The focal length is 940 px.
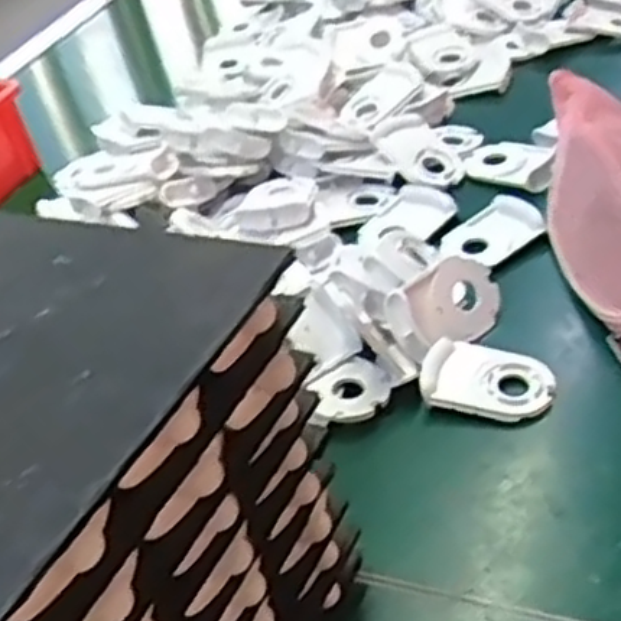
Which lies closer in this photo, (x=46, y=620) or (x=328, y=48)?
(x=46, y=620)

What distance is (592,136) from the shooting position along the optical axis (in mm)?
692

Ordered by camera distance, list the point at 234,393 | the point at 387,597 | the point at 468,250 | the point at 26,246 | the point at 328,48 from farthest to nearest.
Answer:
the point at 328,48 → the point at 468,250 → the point at 387,597 → the point at 26,246 → the point at 234,393

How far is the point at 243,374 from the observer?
1.243 feet

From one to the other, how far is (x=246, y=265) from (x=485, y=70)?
0.700 meters

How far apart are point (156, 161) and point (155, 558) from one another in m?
0.529

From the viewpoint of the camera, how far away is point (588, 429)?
570 mm

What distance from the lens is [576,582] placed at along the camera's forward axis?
48.4 cm

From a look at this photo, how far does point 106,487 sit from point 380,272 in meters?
0.391

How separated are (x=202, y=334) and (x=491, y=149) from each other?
21.40 inches

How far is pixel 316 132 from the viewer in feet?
2.828

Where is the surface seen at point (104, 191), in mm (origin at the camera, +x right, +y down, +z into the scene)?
(-167, -95, 821)

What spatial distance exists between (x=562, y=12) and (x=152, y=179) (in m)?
0.493

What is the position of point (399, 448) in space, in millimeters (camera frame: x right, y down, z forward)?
(58, 90, 607)

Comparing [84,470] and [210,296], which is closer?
[84,470]

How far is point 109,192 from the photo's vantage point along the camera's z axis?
817 millimetres

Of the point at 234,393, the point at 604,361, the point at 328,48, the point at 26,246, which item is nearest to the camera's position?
the point at 234,393

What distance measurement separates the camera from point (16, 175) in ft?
3.213

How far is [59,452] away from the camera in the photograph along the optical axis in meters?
0.322

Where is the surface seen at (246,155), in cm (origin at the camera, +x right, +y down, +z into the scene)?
(-5.3, -13.2, 85.3)

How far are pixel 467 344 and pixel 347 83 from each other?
0.416m

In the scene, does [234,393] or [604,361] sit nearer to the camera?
[234,393]

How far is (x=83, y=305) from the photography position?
398mm
